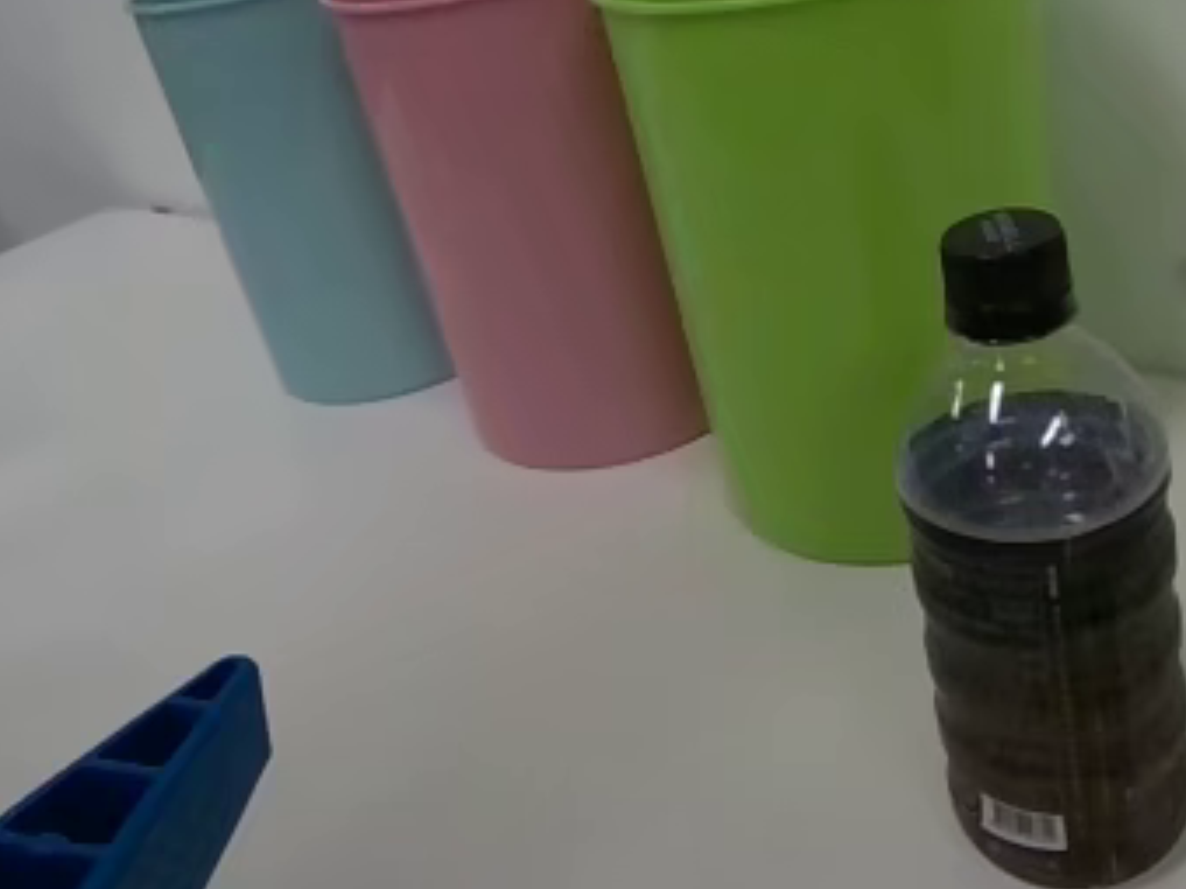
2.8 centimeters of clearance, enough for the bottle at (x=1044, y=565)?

no

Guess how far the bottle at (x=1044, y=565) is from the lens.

0.323 meters

